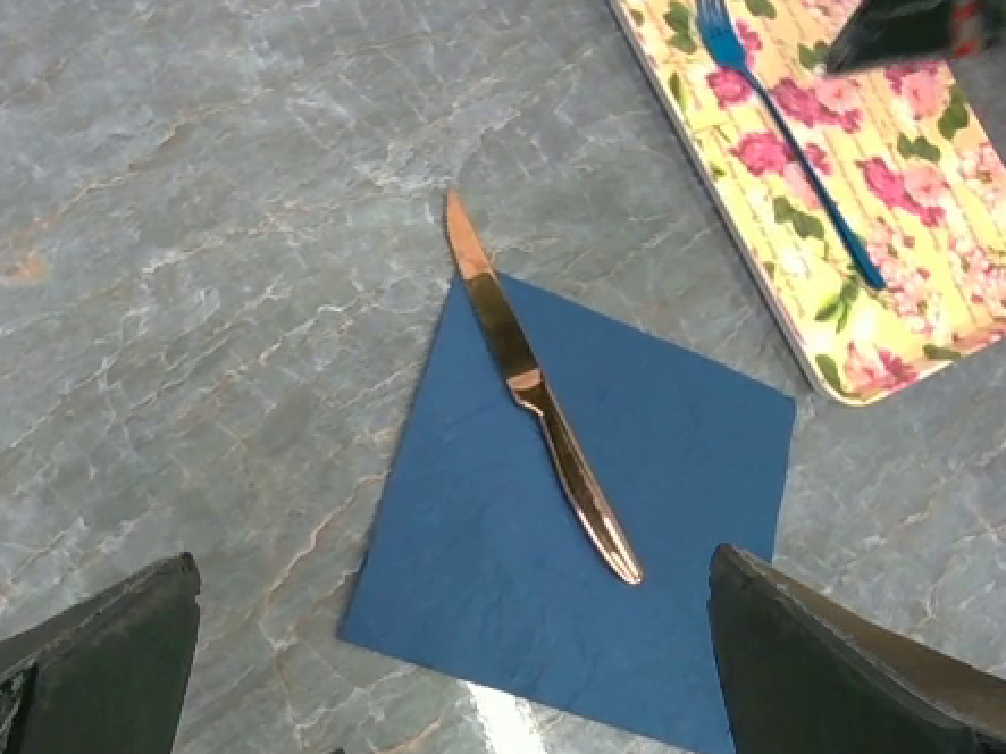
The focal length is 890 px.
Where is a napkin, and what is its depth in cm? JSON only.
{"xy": [484, 587], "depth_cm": 41.1}
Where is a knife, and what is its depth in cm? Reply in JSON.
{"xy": [509, 348], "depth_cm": 44.1}
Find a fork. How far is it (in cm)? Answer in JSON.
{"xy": [711, 12], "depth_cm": 53.5}
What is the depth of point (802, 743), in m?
0.108
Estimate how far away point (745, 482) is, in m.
0.465
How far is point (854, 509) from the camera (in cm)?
48.3
